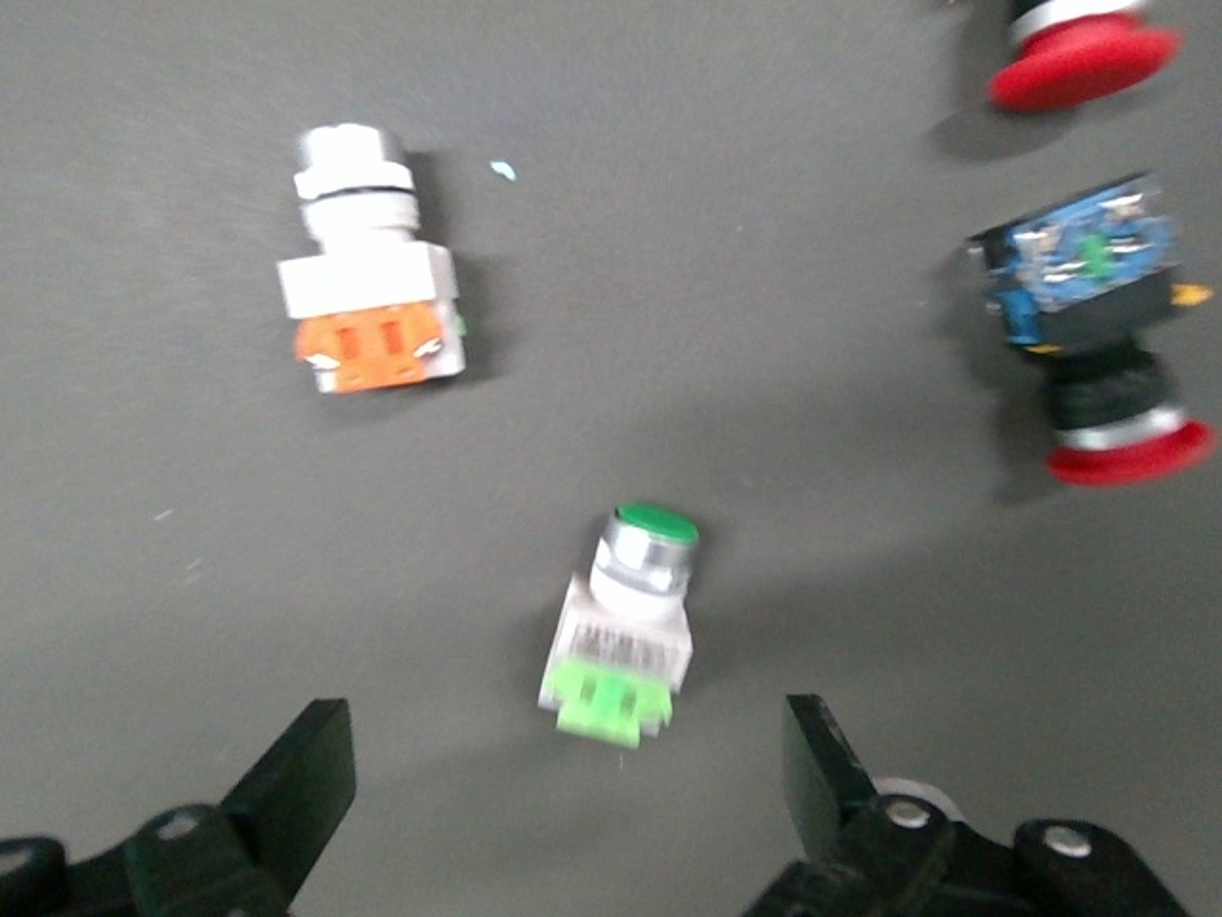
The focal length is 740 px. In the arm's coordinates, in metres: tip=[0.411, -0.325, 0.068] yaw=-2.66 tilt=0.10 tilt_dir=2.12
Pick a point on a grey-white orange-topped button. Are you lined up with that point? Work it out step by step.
Grey-white orange-topped button: at (371, 285)
Where the gripper would land: (578, 664)
Gap right in the picture ≈ -0.049 m
Gap up in the picture ≈ 0.102 m
Picture right, in the arm's axes = (cos(yaw), sin(yaw)) = (cos(-2.66), sin(-2.66)) = (-0.886, -0.463)
Picture up, in the arm's axes = (-sin(yaw), cos(yaw)) = (0.463, -0.886)
Move = gap right × picture right + gap up × picture up = -0.049 × (-0.886, -0.463) + 0.102 × (0.463, -0.886) = (0.091, -0.068) m
Goal = tip + move = (0.411, -0.325) + (0.091, -0.068) = (0.502, -0.393) m
Distance to move = √(0.091² + (-0.068)²) = 0.114 m
Lined up (within 0.02 m)? 0.114 ≥ 0.02, so no
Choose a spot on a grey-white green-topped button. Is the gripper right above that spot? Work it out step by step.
Grey-white green-topped button: at (619, 639)
Where the gripper would land: (578, 664)
Gap right in the picture ≈ 0.011 m
Gap up in the picture ≈ 0.007 m
Picture right, in the arm's axes = (cos(yaw), sin(yaw)) = (cos(-2.66), sin(-2.66)) = (-0.886, -0.463)
Picture up, in the arm's axes = (-sin(yaw), cos(yaw)) = (0.463, -0.886)
Move = gap right × picture right + gap up × picture up = 0.011 × (-0.886, -0.463) + 0.007 × (0.463, -0.886) = (-0.007, -0.011) m
Goal = tip + move = (0.411, -0.325) + (-0.007, -0.011) = (0.404, -0.336) m
Distance to move = √((-0.007)² + (-0.011)²) = 0.013 m
Lined up (within 0.02 m)? 0.013 < 0.02, so yes
